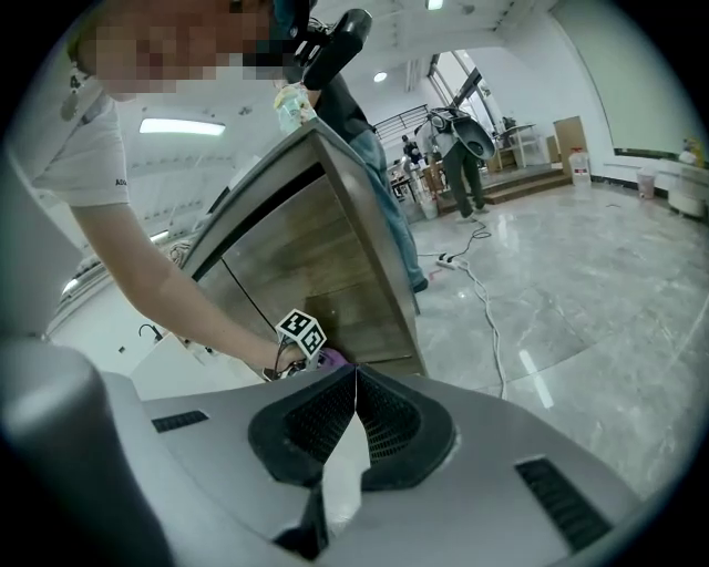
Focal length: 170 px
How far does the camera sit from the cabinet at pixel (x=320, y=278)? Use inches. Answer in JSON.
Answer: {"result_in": 13.4}
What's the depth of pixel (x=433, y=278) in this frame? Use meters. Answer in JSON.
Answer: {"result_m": 1.035}
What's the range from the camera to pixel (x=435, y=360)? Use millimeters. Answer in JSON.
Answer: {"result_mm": 563}
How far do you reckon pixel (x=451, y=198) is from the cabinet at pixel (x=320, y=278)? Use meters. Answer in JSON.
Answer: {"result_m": 2.656}
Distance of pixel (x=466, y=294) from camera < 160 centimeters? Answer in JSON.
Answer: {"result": true}
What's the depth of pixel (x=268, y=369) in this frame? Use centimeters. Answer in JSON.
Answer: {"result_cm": 31.7}
